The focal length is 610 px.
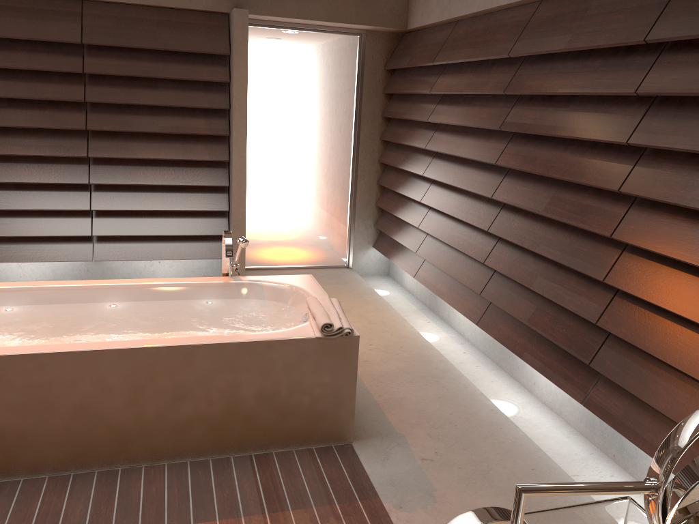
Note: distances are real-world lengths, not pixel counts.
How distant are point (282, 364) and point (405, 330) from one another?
1.66m

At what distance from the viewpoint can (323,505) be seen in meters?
2.21

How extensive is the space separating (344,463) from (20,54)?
3.45 m

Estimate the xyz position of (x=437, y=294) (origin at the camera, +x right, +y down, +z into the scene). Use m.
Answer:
(0.59, 0.22, 4.10)

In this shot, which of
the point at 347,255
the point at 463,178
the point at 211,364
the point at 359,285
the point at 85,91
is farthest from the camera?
the point at 347,255

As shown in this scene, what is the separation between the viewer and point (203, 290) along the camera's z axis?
309cm

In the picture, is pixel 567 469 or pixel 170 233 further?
pixel 170 233

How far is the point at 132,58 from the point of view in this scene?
4220 mm

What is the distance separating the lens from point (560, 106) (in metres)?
2.88

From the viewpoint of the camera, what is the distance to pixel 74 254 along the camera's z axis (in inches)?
174

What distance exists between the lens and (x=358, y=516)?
2158 millimetres

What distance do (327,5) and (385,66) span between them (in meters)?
0.73

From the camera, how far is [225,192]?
465cm

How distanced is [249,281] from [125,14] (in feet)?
7.64

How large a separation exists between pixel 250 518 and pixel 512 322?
1812 millimetres

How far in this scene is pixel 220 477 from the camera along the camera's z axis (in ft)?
7.66

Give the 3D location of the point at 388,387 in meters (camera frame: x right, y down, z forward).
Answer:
(0.20, 0.66, 3.16)

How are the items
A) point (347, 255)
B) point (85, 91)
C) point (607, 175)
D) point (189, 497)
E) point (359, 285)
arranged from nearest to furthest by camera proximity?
point (189, 497) → point (607, 175) → point (85, 91) → point (359, 285) → point (347, 255)

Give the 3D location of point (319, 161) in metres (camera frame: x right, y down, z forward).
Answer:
(-0.25, -0.85, 5.09)

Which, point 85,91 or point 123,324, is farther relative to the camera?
point 85,91

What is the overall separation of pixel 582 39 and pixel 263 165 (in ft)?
9.50

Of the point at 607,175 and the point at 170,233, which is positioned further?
the point at 170,233

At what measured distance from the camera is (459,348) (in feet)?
12.9
